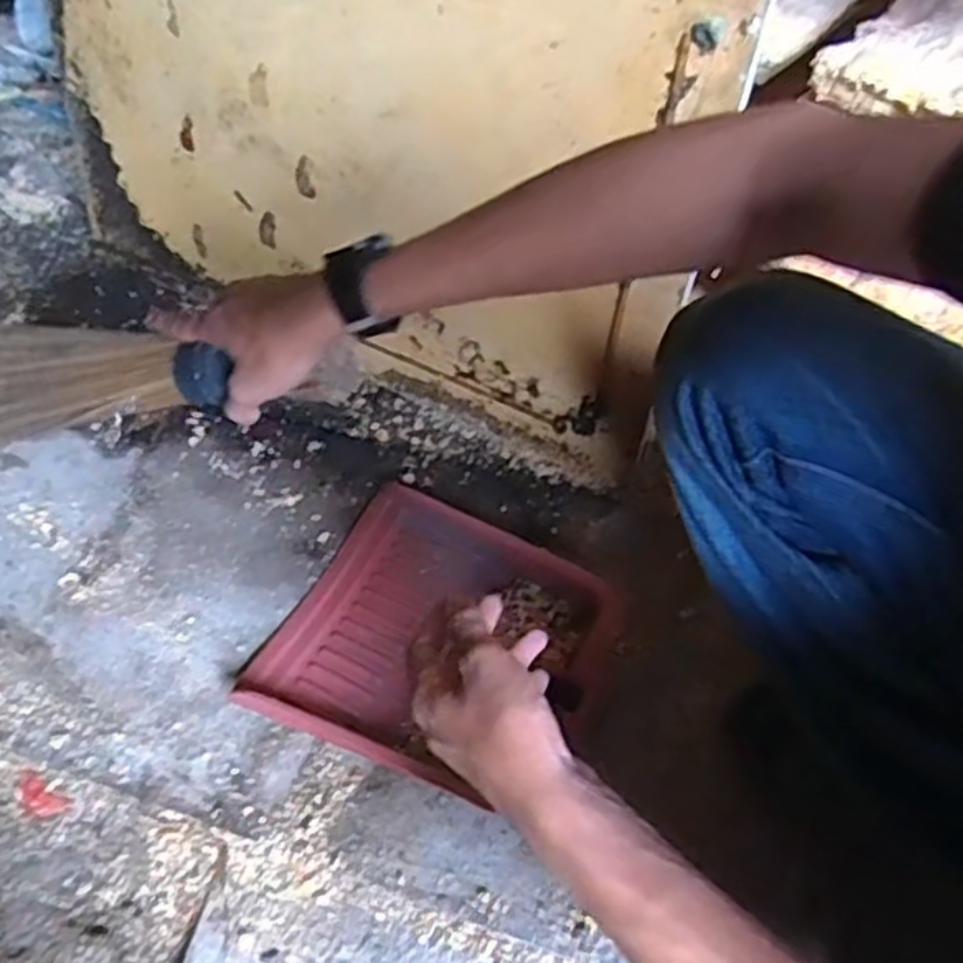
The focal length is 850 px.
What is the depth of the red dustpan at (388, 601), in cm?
75.4
